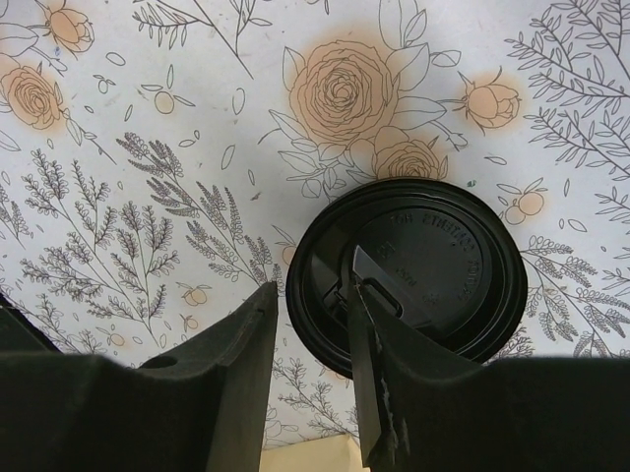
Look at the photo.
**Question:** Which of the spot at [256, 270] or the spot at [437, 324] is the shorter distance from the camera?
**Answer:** the spot at [437, 324]

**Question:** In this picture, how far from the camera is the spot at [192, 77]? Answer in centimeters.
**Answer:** approximately 15.9cm

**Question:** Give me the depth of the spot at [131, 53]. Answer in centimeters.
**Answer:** approximately 15.9cm

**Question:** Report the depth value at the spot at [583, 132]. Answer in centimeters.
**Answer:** approximately 14.4cm

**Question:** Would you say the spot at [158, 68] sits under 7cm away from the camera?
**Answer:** no

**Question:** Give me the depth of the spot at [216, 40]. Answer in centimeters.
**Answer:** approximately 15.2cm

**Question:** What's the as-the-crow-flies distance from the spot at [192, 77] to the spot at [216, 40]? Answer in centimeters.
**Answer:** approximately 1.8cm

